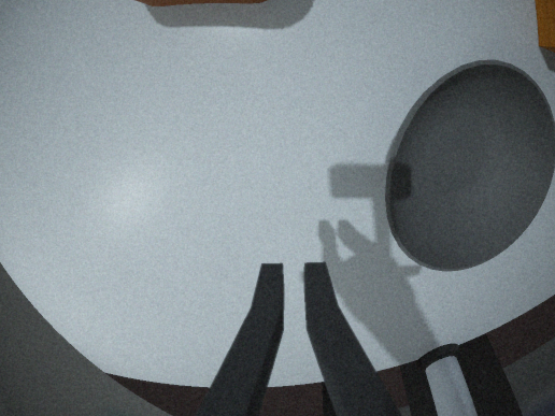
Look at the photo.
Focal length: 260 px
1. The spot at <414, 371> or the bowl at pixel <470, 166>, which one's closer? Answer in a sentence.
The bowl at pixel <470, 166> is closest.
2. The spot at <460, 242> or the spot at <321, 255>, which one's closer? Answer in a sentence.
The spot at <460, 242> is closest.
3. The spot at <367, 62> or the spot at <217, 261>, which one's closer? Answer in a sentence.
The spot at <367, 62> is closest.
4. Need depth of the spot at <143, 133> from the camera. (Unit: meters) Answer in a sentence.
The depth is 0.199 m.
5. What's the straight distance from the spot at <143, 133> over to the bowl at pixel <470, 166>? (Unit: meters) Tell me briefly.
Around 0.295 m, point to point.
